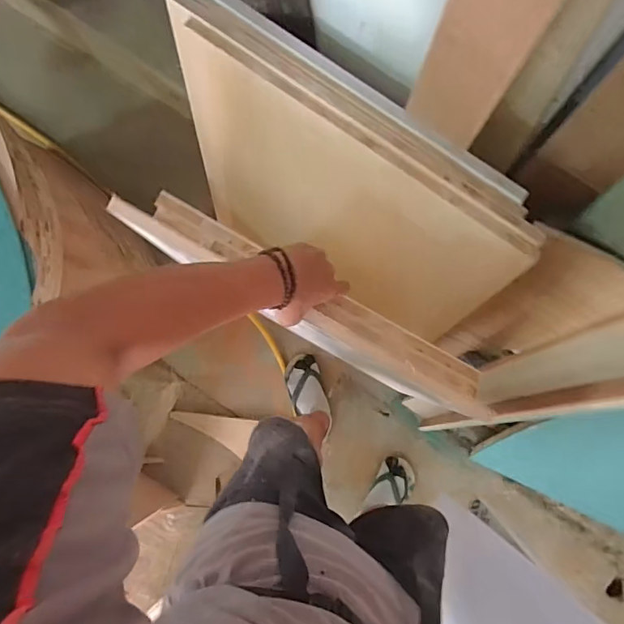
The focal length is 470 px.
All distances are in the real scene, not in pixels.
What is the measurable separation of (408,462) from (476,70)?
1.111 meters

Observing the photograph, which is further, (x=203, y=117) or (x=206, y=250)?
(x=203, y=117)

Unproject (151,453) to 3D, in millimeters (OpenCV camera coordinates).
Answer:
(-506, 452, 1449)

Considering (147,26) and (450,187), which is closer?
(450,187)

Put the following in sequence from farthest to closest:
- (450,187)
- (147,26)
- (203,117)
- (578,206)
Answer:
(147,26)
(203,117)
(578,206)
(450,187)

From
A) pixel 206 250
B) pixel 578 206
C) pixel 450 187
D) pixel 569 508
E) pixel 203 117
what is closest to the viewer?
pixel 206 250

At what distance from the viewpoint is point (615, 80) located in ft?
2.048

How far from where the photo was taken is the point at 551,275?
0.806m

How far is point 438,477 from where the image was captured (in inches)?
54.24

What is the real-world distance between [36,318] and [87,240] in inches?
35.24

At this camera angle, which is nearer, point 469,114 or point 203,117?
point 469,114

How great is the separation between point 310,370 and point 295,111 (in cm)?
78.8

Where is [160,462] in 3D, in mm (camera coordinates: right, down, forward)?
(-482, 482, 1451)

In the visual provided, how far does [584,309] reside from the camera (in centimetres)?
80.8

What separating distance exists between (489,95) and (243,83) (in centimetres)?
34.8

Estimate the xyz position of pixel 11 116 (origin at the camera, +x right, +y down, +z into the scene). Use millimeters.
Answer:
(-788, -502, 1324)

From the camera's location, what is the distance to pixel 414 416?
139.6cm

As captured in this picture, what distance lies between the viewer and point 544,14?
488 mm

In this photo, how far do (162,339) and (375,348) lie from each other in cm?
29.6

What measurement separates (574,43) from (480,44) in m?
0.192

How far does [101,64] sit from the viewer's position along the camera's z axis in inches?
51.99

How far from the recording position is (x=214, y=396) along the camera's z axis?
1453 millimetres

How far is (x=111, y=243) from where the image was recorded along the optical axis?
3.733ft
